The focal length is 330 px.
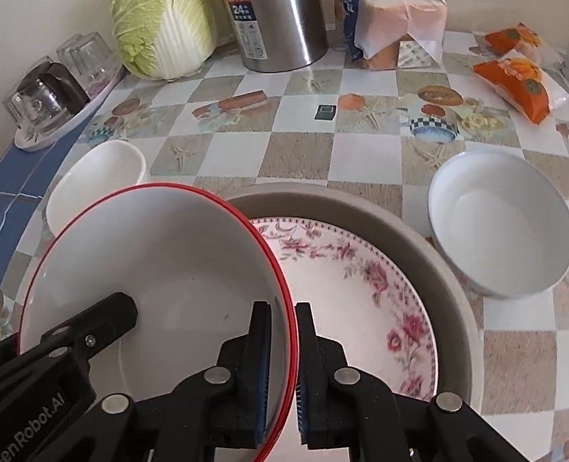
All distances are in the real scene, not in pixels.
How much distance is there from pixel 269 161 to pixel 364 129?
10.2 cm

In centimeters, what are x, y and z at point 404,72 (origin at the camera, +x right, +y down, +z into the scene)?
(15.0, -19.6, 35.8)

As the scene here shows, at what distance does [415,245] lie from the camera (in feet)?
0.595

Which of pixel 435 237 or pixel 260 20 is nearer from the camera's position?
pixel 435 237

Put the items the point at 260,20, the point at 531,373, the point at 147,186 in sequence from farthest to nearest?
the point at 260,20 → the point at 531,373 → the point at 147,186

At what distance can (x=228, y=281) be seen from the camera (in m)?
0.149

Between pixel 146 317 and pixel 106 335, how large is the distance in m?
0.030

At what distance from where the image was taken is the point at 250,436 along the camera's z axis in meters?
0.065

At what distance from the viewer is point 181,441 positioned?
55 millimetres

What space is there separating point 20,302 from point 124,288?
0.906 ft

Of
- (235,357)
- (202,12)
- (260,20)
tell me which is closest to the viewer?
(235,357)

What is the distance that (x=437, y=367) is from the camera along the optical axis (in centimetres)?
14.7

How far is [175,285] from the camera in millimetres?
157

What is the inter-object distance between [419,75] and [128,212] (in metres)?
0.372

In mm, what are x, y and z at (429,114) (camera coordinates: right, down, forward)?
(155, -123, 313)

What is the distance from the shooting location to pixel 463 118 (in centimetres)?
30.3

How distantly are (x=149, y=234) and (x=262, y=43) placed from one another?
336mm

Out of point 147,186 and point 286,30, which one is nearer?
point 147,186

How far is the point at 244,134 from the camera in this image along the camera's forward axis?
348 mm

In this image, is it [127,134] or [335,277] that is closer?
[335,277]

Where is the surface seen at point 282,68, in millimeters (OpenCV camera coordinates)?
(-2, -216, 403)

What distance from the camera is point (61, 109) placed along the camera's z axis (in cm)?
44.8

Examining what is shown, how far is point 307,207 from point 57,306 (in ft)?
0.510
